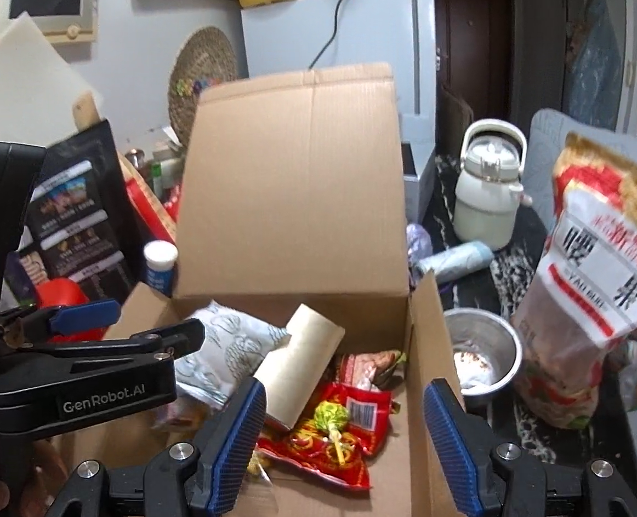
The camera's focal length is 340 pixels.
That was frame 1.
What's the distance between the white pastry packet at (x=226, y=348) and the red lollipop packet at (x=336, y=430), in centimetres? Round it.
10
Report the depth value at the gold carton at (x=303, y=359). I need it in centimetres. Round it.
26
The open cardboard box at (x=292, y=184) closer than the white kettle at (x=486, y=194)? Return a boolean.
True
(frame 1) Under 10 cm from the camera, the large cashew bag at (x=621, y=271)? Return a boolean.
False
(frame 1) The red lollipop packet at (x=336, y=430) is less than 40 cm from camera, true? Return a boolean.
True
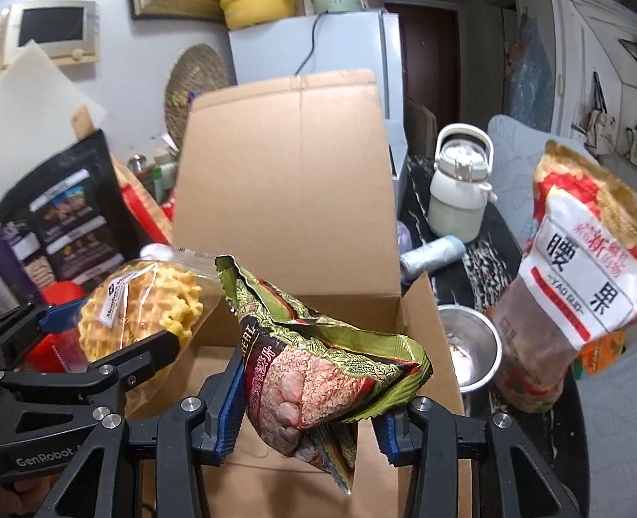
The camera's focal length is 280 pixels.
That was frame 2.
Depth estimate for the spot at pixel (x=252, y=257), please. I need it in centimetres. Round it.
26
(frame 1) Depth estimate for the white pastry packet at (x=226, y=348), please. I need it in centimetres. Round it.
23
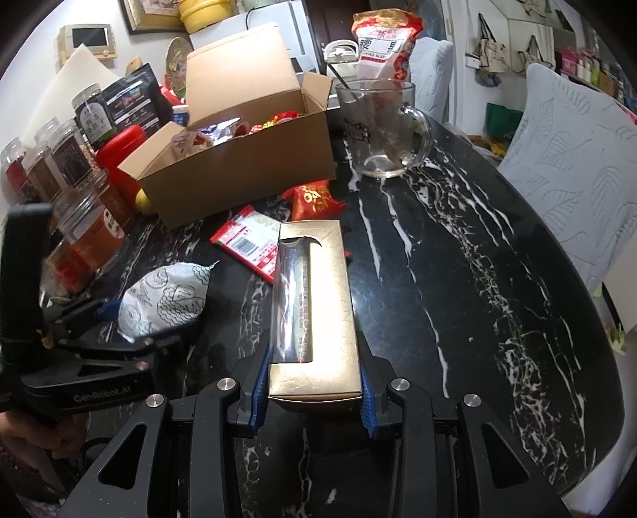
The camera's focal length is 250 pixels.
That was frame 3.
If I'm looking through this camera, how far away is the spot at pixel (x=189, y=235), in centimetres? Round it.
27
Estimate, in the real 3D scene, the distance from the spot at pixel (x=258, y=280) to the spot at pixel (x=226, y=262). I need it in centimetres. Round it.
5
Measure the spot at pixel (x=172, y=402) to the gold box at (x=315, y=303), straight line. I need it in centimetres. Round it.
7
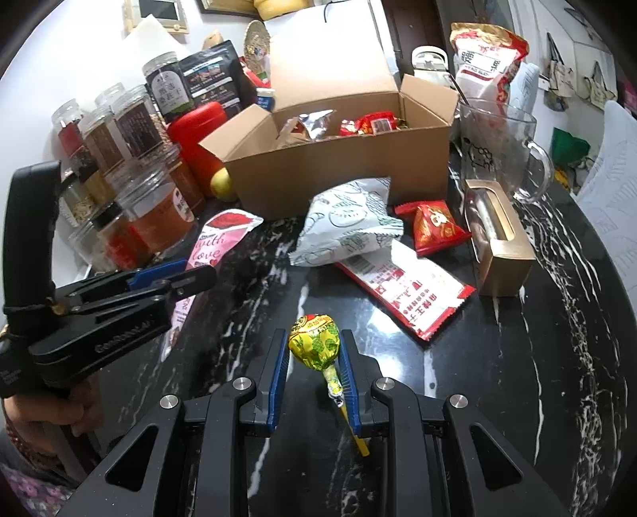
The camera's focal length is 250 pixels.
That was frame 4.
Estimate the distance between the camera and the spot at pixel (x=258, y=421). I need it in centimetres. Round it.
7
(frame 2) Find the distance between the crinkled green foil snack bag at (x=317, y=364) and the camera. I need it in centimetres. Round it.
8
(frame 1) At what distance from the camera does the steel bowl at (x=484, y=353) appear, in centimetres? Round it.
31
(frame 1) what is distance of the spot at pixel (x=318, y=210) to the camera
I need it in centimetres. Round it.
31
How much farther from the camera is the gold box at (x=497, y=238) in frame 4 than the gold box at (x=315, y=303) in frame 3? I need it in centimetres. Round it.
3
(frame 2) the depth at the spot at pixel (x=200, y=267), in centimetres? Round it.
17
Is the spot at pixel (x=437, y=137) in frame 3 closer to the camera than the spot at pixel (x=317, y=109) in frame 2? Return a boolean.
False
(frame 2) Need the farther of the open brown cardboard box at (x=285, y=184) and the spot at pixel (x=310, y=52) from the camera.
spot at pixel (x=310, y=52)
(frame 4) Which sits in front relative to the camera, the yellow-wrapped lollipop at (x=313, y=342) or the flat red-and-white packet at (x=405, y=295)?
yellow-wrapped lollipop
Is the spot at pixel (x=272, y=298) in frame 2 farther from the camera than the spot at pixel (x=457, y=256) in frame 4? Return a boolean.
False
